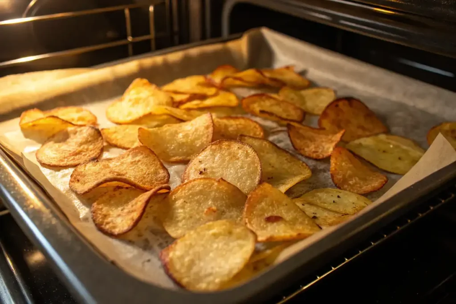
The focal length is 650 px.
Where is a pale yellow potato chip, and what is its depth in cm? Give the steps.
Position in the image: (208, 255)
Opposite edges: (166, 272), (254, 236)
Apparent size = √((254 − 166)² + (272 − 236)²) = 95 px
Real size ≈ 5.2 cm
Distance from the camera = focal length × real size / apparent size = 650 × 5.2 / 95 = 35.6 cm
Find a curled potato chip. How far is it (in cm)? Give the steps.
Position in the image: (121, 171)
Opposite edges: (70, 177), (164, 167)
Apparent size = √((164 − 70)² + (177 − 167)²) = 95 px
Real size ≈ 6.4 cm
Distance from the camera = focal length × real size / apparent size = 650 × 6.4 / 95 = 43.8 cm
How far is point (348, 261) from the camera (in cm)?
36.4
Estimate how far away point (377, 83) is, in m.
0.56
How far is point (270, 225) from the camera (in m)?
0.38
